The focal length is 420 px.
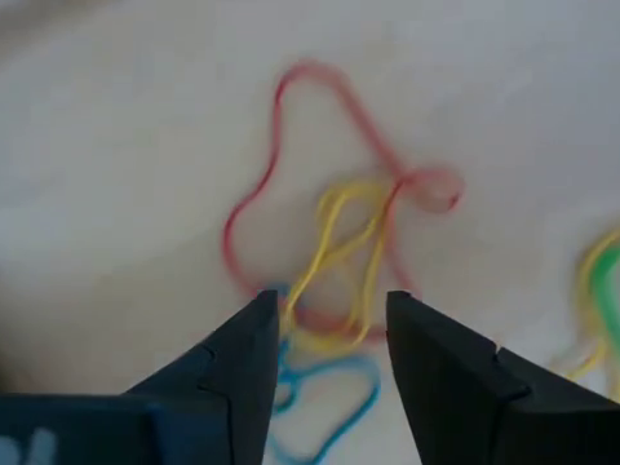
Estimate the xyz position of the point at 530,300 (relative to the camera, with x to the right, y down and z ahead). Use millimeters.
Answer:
(92, 29, 181)

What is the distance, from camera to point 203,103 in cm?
15.8

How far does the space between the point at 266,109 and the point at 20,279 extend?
0.430ft

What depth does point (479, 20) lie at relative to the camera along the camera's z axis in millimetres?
153

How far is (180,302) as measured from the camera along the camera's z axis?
178 mm

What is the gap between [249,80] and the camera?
156mm

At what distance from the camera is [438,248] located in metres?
0.174

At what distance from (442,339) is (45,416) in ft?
0.211

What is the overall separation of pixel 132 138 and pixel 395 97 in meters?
0.103

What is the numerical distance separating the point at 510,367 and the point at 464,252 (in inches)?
4.43

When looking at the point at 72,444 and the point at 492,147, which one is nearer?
the point at 72,444

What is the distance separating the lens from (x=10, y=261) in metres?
0.172

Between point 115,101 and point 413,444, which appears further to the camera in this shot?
point 413,444

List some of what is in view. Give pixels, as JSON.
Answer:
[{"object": "red band", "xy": [291, 168]}]

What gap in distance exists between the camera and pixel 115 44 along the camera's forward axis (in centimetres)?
15.2

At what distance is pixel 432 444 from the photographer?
0.261ft

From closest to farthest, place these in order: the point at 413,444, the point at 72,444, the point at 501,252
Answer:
1. the point at 72,444
2. the point at 501,252
3. the point at 413,444

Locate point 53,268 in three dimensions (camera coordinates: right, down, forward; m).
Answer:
(-0.111, 0.015, 0.173)
